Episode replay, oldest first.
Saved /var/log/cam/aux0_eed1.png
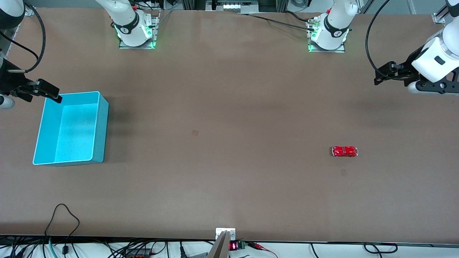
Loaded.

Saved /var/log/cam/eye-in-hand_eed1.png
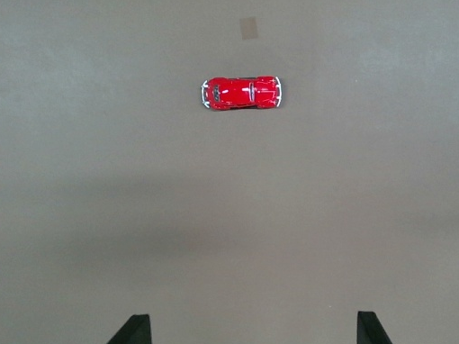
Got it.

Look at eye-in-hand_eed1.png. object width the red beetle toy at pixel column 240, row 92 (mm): 42
